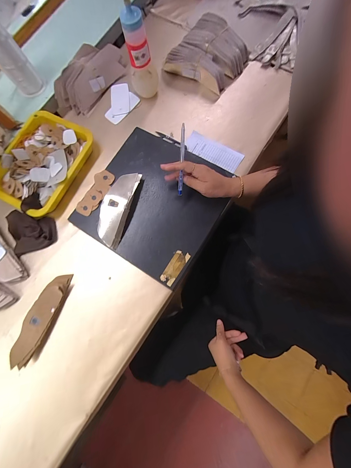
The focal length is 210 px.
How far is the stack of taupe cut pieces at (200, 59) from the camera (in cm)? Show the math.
Edges: (220, 16), (168, 73)
Physical size across the line of sight ≈ 21.1 cm
Apparent size = √((220 - 168)² + (73 - 16)²) = 77 px
Distance = focal length × physical size / apparent size = 210 × 21.1 / 77 = 57.5 cm
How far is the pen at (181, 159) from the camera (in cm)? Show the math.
Edges: (183, 122), (179, 196)
Physical size across the line of sight ≈ 15.4 cm
Apparent size = √((183 - 179)² + (196 - 122)²) = 74 px
Distance = focal length × physical size / apparent size = 210 × 15.4 / 74 = 43.7 cm
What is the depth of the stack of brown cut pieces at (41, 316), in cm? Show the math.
Edges: (64, 275), (17, 369)
Physical size across the line of sight ≈ 23.6 cm
Apparent size = √((64 - 17)² + (369 - 275)²) = 105 px
Distance = focal length × physical size / apparent size = 210 × 23.6 / 105 = 47.2 cm
